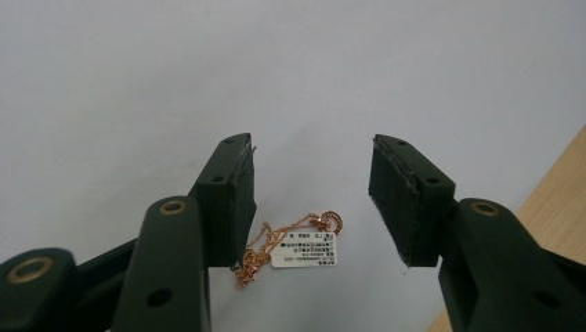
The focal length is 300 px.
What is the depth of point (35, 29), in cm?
16.2
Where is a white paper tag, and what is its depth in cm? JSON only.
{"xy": [306, 249], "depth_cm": 13.9}
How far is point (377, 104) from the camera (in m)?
0.175
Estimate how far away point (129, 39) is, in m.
0.168
